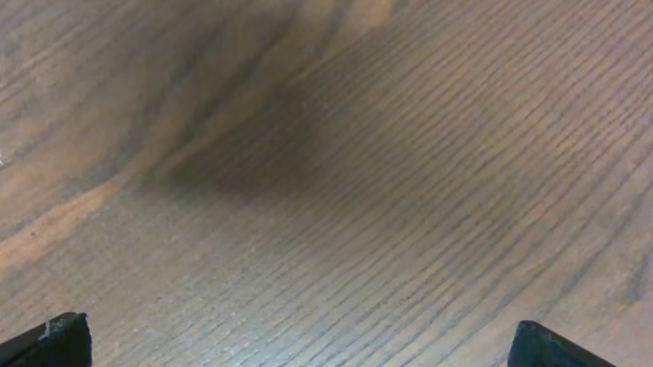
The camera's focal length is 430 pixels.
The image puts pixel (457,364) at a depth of two hundred three millimetres.
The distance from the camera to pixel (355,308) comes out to two hundred four millimetres.
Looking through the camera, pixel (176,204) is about two hundred six millimetres away.
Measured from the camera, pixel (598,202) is two hundred seventeen millimetres away.
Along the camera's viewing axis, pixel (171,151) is two hundred nine millimetres out.
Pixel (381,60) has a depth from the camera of two hundred twenty-one millimetres.
